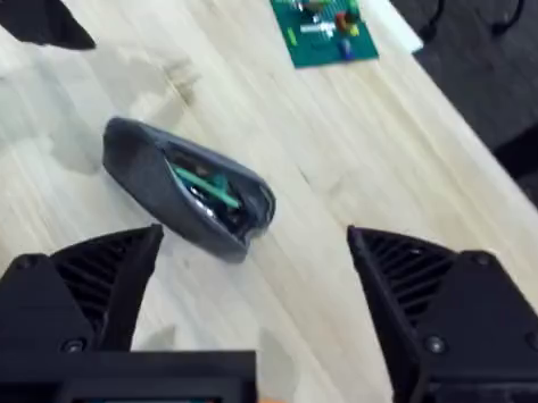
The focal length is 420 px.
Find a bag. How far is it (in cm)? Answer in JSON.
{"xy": [189, 199], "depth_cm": 46.3}
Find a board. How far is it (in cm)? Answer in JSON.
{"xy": [324, 22], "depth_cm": 70.8}
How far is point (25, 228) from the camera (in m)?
0.502
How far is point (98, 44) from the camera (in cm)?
60.8
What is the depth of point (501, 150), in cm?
167.3
